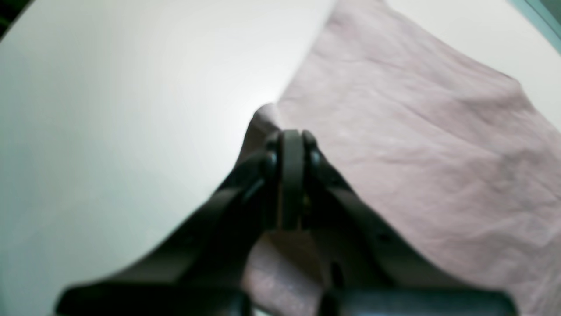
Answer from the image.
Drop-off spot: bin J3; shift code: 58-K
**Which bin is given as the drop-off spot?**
The drop-off spot is bin J3.

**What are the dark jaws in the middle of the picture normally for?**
They are normally used for gripping and holding things.

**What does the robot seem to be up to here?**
Handling or folding a piece of fabric.

**Of the spot near (421,145) and the point at (492,63), which has the smaller depth?**
spot near (421,145)

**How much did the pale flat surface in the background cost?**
I can't tell from the photo what that surface cost.

**The point at (19,167) is how far from the camera, in cm?**
17.1

**Please determine how far apart the spot near (421,145) and the point at (367,85) are. Give it in cm.**
8.5

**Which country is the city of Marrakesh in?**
Marrakesh is in Morocco.

